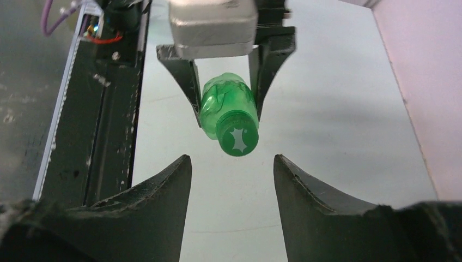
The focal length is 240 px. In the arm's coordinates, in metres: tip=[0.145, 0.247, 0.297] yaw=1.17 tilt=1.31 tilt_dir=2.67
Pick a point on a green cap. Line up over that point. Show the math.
Green cap: at (237, 137)
Going straight down, the gripper lands at: (188, 206)
Offset right in the picture ≈ 0.008 m
Offset up in the picture ≈ 0.020 m
Picture right, in the arm's axes = (cos(yaw), sin(yaw)) = (cos(1.17), sin(1.17)) = (0.390, 0.921)
Picture up, in the arm's axes = (-sin(yaw), cos(yaw)) = (-0.921, 0.390)
Move = offset right × picture right + offset up × picture up = 0.008 × (0.390, 0.921) + 0.020 × (-0.921, 0.390) = (-0.015, 0.015) m
Goal = tip + move = (0.145, 0.247) + (-0.015, 0.015) = (0.130, 0.262) m
Length of the move = √((-0.015)² + 0.015²) = 0.021 m
Lined up already (within 0.02 m)? 0.021 ≥ 0.02, so no
